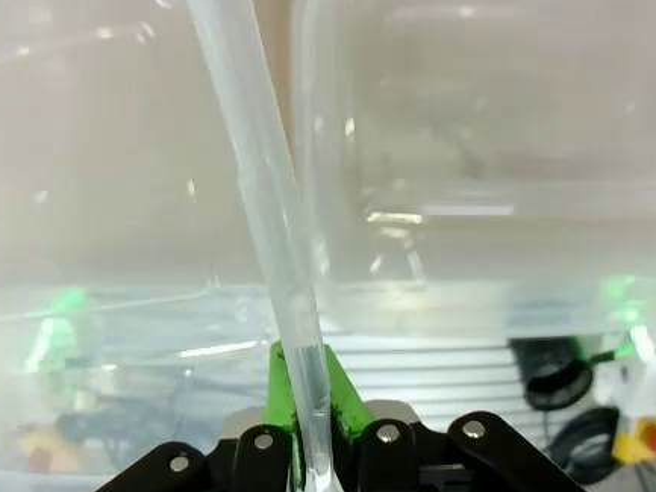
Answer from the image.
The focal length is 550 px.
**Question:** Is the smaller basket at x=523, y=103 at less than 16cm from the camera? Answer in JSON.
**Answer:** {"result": false}

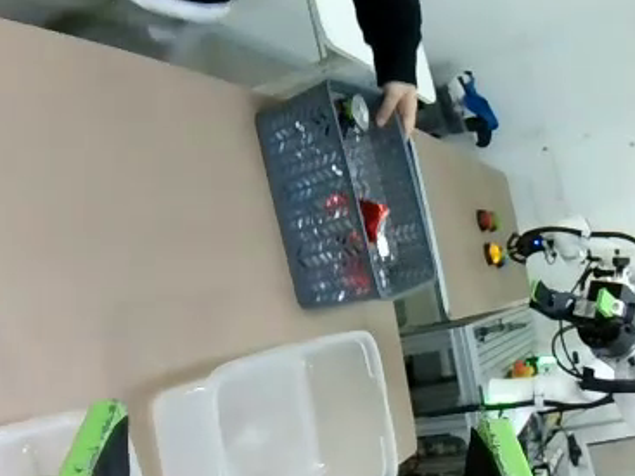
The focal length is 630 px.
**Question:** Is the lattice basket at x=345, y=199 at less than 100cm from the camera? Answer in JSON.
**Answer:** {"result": true}

